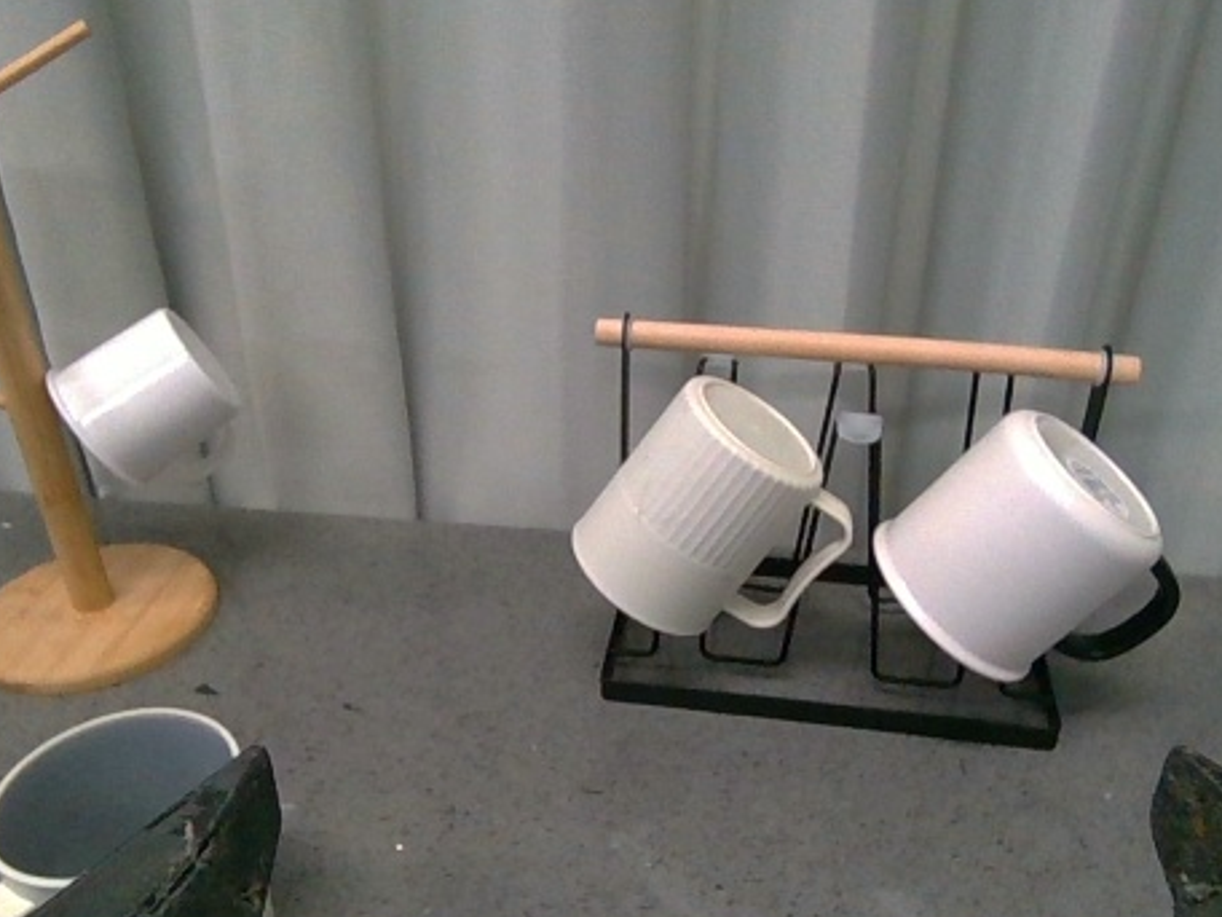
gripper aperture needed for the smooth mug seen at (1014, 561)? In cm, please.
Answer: 10.8 cm
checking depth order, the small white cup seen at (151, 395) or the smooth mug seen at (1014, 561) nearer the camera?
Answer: The smooth mug
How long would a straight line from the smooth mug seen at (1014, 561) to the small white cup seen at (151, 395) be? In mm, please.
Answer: 409 mm
